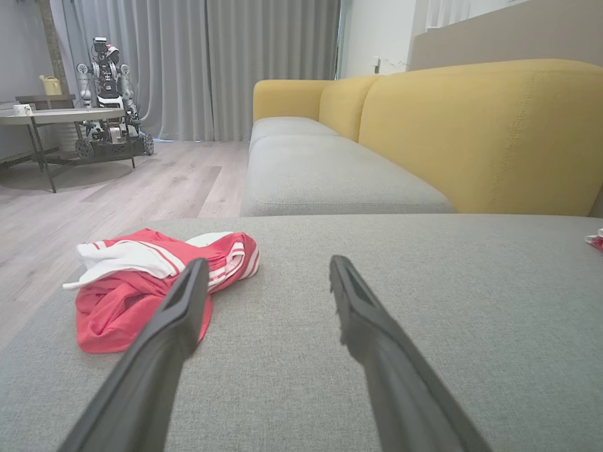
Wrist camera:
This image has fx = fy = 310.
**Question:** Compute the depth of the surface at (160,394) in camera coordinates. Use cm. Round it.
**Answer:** About 6cm.

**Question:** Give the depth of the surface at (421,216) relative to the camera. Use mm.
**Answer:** About 591mm.

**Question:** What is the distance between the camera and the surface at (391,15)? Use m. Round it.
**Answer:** About 2.04m.

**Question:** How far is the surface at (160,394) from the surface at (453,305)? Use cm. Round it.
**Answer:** About 36cm.

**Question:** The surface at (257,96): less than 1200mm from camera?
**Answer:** No.

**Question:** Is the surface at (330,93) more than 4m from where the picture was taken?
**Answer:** No.

